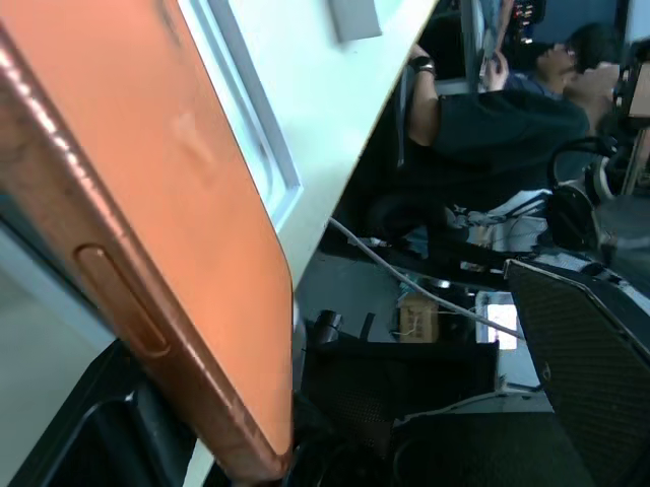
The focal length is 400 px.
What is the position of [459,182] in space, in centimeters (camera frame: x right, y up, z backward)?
(29.6, 14.1, -88.5)

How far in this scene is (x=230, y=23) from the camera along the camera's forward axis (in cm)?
15.9

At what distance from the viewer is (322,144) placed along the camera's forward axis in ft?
0.741

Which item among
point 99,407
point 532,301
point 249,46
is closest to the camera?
point 99,407

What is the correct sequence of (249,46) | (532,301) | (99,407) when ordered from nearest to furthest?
(99,407) → (532,301) → (249,46)

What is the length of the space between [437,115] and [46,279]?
880 millimetres

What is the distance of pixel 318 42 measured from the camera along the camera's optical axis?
0.721ft

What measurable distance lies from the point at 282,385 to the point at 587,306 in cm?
6.0

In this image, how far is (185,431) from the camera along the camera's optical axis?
0.217 ft

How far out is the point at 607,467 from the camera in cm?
6.4

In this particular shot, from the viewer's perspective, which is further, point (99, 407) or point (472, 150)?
point (472, 150)

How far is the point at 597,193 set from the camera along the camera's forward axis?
1.044ft

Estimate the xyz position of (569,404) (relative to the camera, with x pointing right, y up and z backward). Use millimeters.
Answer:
(45, -29, -73)

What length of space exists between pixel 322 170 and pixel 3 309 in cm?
16.3

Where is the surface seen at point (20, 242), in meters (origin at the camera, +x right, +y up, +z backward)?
(-0.073, 0.001, -0.095)

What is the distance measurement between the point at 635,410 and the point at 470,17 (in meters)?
1.113

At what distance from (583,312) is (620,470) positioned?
2.5 cm

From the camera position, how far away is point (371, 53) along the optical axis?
0.278 meters

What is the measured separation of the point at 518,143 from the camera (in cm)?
84.7

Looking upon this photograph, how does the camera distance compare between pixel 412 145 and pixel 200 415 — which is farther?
pixel 412 145

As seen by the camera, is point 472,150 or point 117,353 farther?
point 472,150

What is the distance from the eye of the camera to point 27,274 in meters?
0.097

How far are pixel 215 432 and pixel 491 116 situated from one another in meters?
0.916
